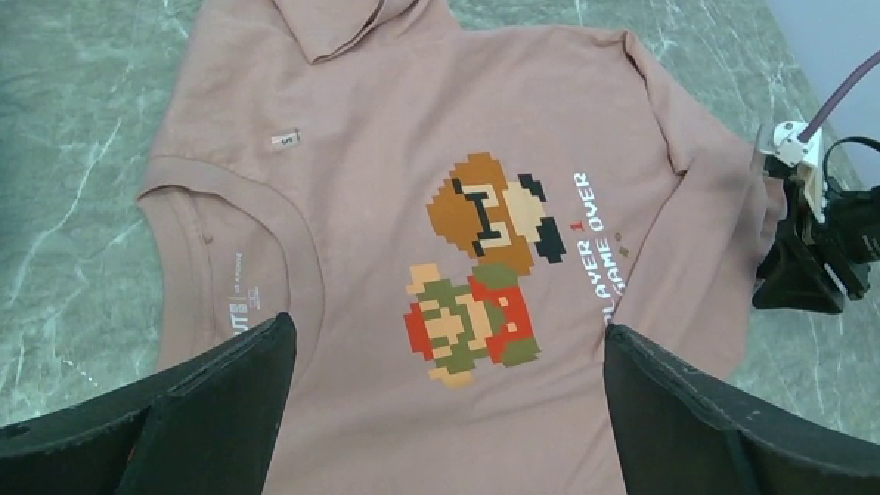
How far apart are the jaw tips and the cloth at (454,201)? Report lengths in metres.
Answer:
0.307 m.
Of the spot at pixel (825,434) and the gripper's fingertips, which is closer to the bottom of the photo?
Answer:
The spot at pixel (825,434).
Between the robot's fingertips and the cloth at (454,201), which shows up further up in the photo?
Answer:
The cloth at (454,201).
